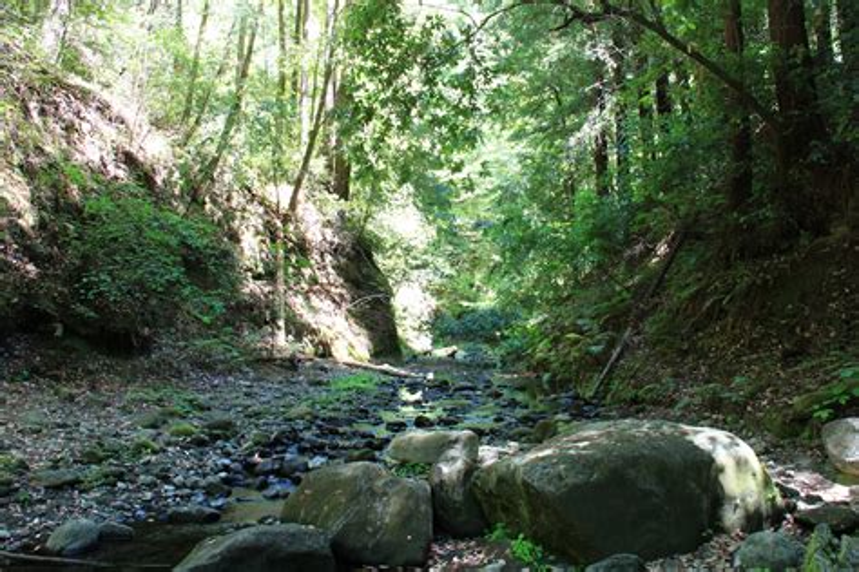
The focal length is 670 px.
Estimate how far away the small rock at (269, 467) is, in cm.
689.1
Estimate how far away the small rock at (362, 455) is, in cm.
718.0
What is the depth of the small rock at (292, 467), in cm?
694.1
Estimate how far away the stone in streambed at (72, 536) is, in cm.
475.0
